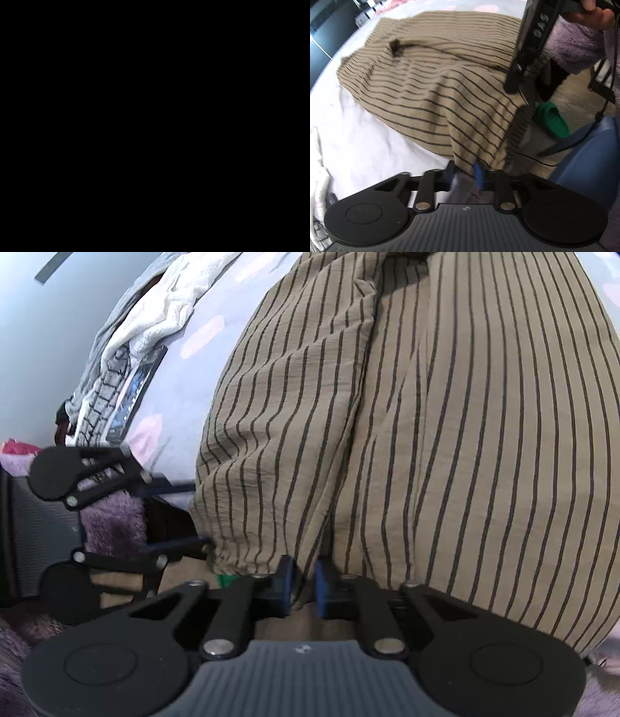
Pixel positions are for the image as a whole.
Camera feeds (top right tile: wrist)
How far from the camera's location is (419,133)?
139mm

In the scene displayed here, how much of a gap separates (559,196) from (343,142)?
0.340m

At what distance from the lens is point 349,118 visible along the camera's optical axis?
237 mm

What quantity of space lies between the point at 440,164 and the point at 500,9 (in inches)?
15.29

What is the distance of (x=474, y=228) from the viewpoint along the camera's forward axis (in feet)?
0.153

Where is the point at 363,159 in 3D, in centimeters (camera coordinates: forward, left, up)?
(19.1, 16.8, -5.1)

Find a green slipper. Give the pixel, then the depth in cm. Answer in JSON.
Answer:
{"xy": [552, 120], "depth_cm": 59.2}

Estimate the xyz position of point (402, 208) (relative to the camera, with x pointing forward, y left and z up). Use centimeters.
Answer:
(5.5, 2.9, -3.7)

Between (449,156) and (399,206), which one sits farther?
(449,156)

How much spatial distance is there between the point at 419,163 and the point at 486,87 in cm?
11.6

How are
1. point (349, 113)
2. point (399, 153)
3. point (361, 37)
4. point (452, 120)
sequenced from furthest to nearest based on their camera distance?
1. point (361, 37)
2. point (349, 113)
3. point (399, 153)
4. point (452, 120)

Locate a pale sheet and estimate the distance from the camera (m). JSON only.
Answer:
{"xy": [358, 135], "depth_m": 0.212}

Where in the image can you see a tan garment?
(430, 81)

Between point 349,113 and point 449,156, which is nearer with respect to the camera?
point 449,156

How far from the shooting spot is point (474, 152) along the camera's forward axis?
5.36 inches

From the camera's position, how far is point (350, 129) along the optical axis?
8.81 inches

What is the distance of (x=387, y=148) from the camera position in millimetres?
187

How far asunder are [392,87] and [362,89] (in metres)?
0.062

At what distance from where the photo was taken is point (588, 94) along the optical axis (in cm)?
60.3

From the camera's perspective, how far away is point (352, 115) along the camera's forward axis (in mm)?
239
